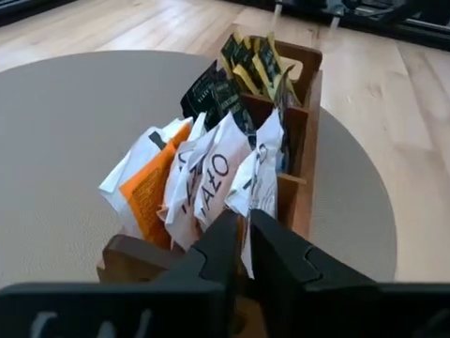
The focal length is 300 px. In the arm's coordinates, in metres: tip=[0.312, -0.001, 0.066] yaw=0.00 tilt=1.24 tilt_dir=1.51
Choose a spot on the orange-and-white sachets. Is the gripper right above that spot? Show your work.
Orange-and-white sachets: pixel (195, 178)
Going straight down, the gripper lands at: (216, 316)
Offset right in the picture ≈ -0.019 m
Offset up in the picture ≈ 0.019 m
Picture right, in the arm's axes = (cos(yaw), sin(yaw)) = (cos(0.00), sin(0.00)) = (1.000, 0.000)
Picture up, in the arm's axes = (-sin(yaw), cos(yaw)) = (0.000, 1.000)
Move = offset right * picture right + offset up * picture up = -0.019 * (1.000, 0.000) + 0.019 * (0.000, 1.000) = (-0.019, 0.019) m
Target = tip + move = (0.312, -0.001) + (-0.019, 0.019) = (0.293, 0.018) m
Distance to move = sqrt((-0.019)^2 + 0.019^2) = 0.027 m
Lined up (within 0.02 m)? 0.027 >= 0.02, so no
